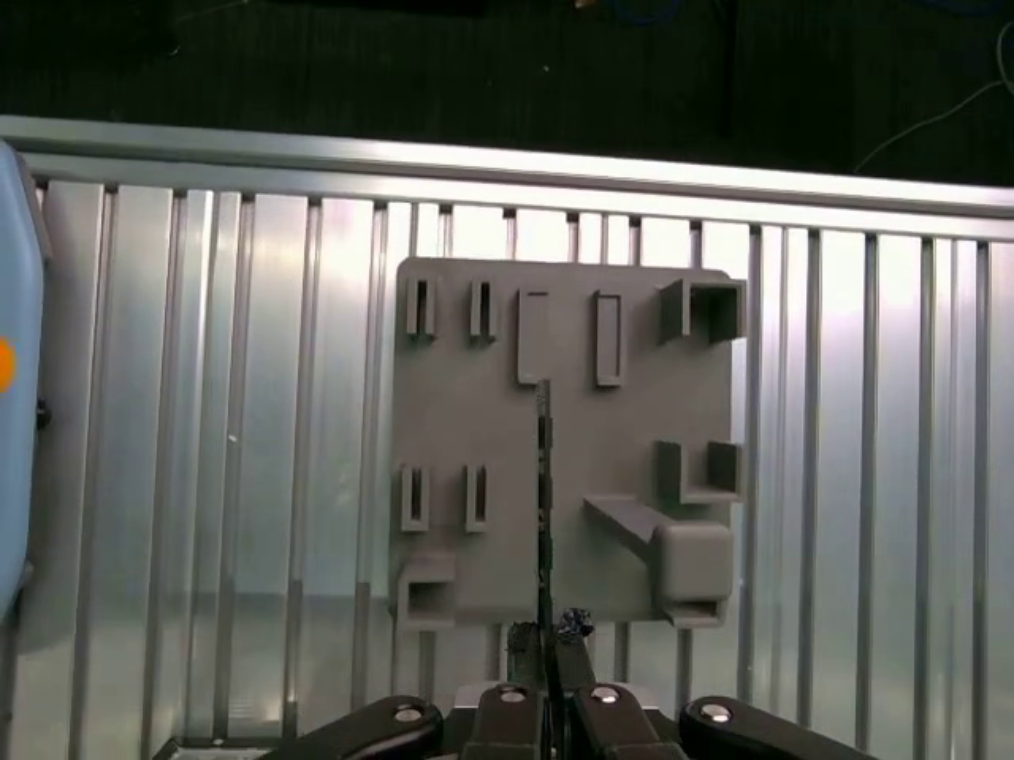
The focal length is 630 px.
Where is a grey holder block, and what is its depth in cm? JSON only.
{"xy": [691, 474], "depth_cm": 37.9}
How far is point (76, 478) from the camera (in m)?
0.360
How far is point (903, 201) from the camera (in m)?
0.407
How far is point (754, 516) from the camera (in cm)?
39.3
